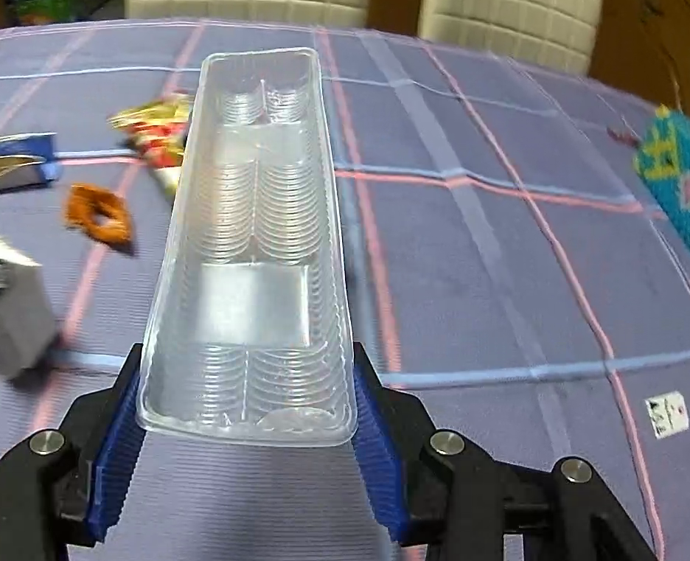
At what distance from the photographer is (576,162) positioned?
0.418m

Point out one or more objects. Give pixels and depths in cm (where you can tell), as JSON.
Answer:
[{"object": "long clear plastic tray", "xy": [252, 248]}, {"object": "orange peel-like scrap", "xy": [101, 215], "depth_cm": 24.1}]

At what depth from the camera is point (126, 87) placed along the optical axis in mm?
363

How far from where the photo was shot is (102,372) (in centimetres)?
18.4

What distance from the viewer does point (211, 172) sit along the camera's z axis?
6.28 inches

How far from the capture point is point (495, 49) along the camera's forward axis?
737 millimetres

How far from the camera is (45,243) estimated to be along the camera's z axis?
0.225m

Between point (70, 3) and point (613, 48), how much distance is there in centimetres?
279.6

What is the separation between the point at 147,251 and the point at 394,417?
0.196 m

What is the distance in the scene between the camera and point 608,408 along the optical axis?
0.228m

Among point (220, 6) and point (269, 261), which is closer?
point (269, 261)

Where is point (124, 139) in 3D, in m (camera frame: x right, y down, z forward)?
(-0.166, -0.108, 0.306)

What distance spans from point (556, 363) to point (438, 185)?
15.9 cm

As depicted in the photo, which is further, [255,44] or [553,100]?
[553,100]

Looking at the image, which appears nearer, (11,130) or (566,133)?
(11,130)

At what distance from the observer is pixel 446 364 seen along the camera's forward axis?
227mm

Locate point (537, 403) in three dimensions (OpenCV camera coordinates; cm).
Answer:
(10.5, 6.5, 22.2)

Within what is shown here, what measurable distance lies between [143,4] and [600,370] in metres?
0.740
